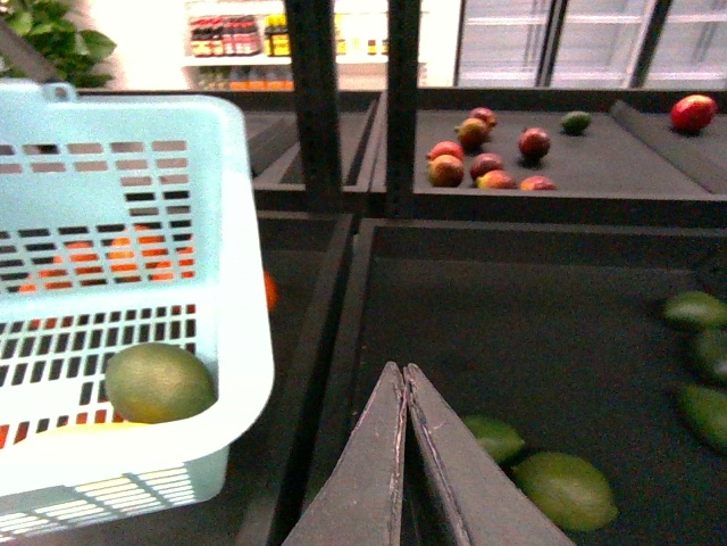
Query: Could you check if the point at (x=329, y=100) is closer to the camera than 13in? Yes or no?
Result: No
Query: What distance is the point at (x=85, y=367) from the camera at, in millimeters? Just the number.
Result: 392
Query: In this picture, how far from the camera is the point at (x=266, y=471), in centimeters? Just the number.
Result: 43.4
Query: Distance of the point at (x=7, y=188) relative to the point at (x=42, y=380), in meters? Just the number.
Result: 0.160
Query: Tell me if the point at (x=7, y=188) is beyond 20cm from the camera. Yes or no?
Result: Yes
